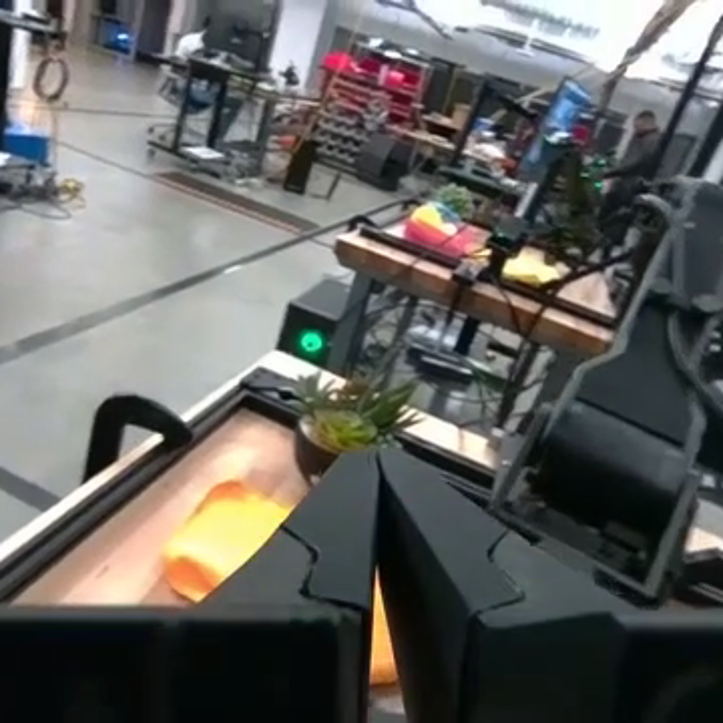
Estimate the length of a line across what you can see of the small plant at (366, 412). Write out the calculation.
Real span ≈ 11.6 cm
Opposite edges: (304, 412), (412, 412)
Span in pixels = 412 - 304 = 108 px
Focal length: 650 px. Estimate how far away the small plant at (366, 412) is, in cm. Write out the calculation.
Depth = focal length × real span / span in pixels = 650 × 11.6 / 108 = 69.8 cm
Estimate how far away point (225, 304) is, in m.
3.424
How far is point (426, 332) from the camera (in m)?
3.153
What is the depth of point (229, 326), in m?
3.201
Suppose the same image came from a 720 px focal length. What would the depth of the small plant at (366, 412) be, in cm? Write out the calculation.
Depth = focal length × real span / span in pixels = 720 × 11.6 / 108 = 77.3 cm
